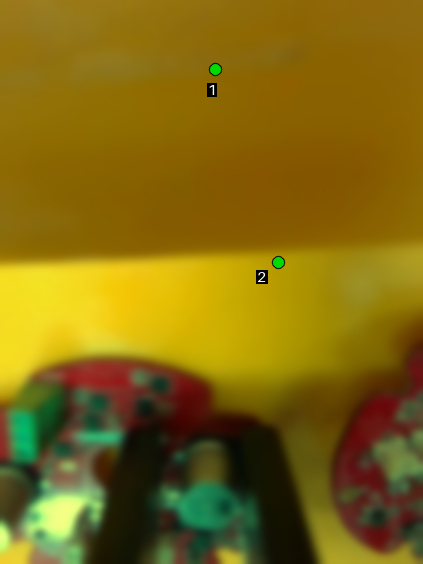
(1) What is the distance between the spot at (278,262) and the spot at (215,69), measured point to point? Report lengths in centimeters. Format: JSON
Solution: {"estimate_cm": 4.6}
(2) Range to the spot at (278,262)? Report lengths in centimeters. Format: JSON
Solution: {"estimate_cm": 8.5}
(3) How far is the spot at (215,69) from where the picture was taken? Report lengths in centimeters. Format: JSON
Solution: {"estimate_cm": 7.6}
